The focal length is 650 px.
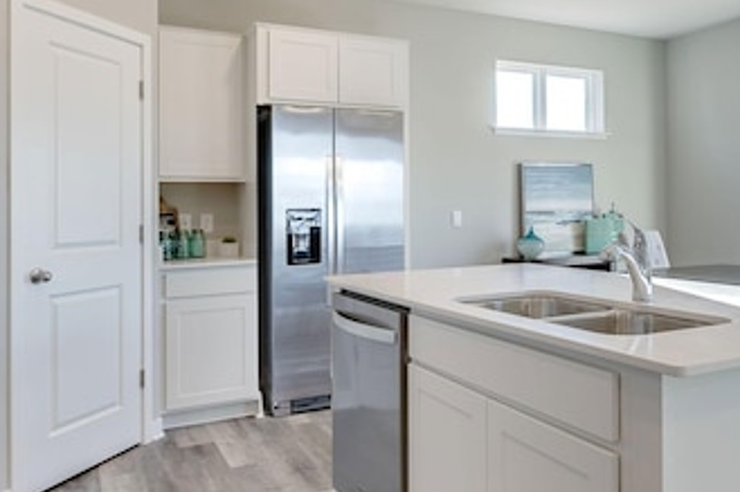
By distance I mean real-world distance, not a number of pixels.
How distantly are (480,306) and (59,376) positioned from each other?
204 centimetres

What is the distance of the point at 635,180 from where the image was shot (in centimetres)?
598

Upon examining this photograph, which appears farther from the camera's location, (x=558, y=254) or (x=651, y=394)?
(x=558, y=254)

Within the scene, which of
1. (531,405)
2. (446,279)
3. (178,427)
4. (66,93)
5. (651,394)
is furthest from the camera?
(178,427)

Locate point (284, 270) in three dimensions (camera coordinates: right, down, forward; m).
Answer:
(-0.50, 0.14, 3.99)

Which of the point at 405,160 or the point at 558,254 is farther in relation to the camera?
the point at 558,254

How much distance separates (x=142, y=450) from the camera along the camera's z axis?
3523mm

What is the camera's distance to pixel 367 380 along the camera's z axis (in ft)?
7.94

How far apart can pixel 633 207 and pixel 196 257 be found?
404 centimetres

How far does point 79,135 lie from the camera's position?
3148 millimetres

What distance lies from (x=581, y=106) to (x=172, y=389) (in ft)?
13.9

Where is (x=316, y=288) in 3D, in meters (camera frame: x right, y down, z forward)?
(-0.32, 0.26, 4.06)

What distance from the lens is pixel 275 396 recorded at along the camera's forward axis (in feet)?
13.1

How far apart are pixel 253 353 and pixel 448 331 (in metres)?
2.31

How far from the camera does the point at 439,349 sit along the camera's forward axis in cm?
199

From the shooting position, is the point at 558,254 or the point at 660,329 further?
the point at 558,254

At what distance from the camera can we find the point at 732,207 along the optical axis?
18.0 ft

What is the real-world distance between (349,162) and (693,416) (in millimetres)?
3154

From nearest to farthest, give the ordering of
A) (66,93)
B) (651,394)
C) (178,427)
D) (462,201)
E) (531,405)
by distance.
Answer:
(651,394) < (531,405) < (66,93) < (178,427) < (462,201)

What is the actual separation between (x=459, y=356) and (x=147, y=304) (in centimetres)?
220

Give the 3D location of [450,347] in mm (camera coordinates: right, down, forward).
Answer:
(247, 299, 1925)

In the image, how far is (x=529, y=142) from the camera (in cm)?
552

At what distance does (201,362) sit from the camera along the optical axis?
3.88 metres
